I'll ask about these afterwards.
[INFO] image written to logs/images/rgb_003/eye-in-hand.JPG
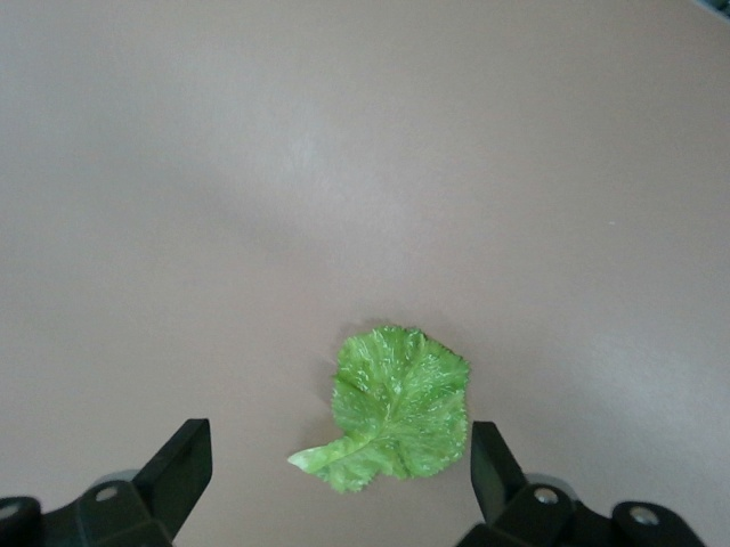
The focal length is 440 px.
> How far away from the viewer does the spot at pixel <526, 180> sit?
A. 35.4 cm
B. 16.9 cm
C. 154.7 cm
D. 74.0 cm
A
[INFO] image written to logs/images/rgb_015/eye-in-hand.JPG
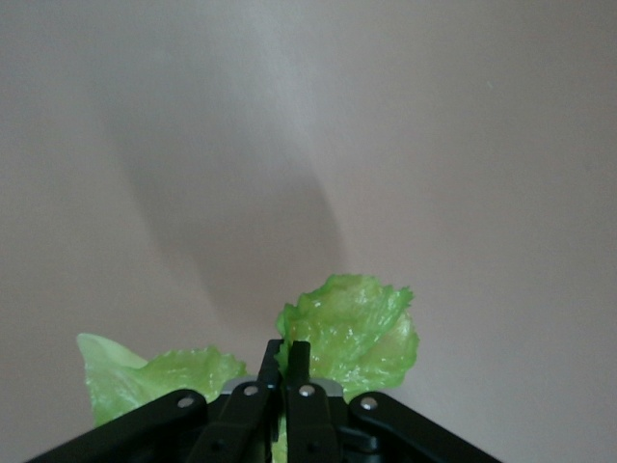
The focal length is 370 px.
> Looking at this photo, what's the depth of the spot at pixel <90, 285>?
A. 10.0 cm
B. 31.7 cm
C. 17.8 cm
B
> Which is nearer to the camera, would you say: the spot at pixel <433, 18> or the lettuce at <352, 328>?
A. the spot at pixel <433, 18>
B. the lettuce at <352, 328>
B
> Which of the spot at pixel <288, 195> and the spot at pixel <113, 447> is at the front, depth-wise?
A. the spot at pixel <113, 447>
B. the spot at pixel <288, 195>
A
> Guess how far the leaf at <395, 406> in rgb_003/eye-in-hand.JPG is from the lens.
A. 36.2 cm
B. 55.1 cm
A
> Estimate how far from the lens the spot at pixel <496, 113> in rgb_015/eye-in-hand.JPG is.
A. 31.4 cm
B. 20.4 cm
A
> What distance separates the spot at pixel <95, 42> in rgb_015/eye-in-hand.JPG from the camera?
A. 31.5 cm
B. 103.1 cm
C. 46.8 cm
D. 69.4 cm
A
